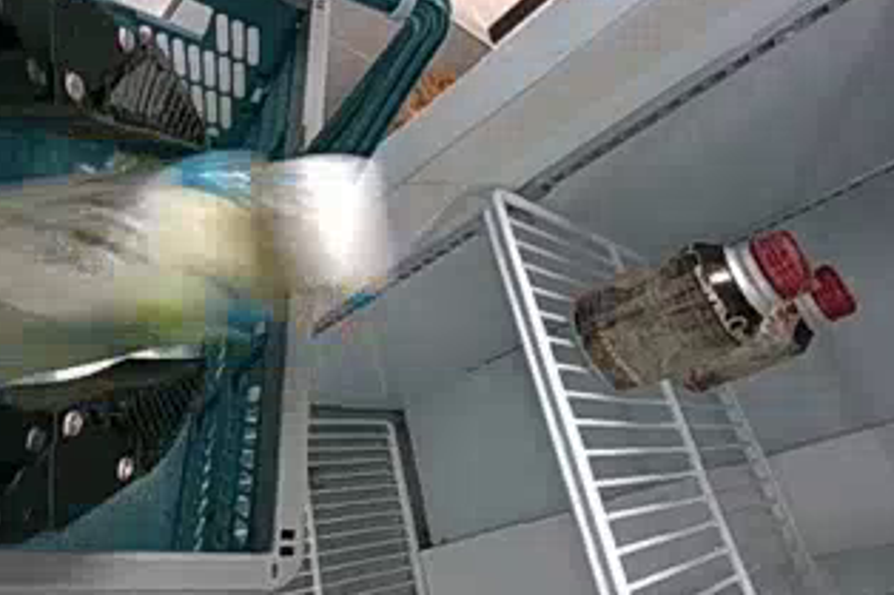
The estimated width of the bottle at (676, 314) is 6.2 cm.
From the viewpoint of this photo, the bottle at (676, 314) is 34.6 cm away.
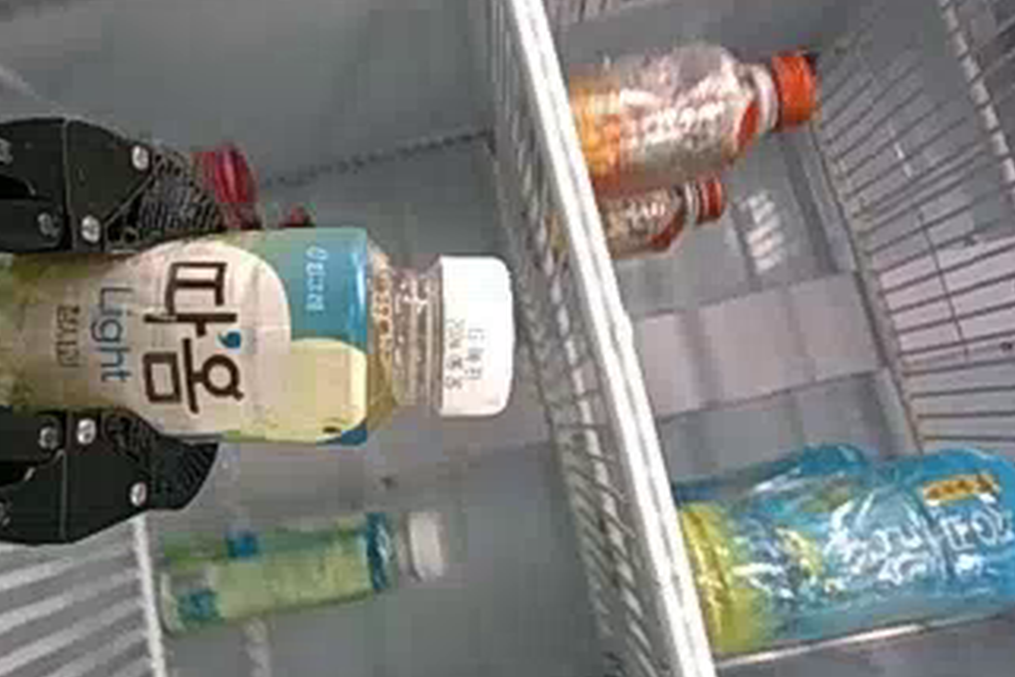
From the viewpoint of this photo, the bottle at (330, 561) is 41.0 cm away.
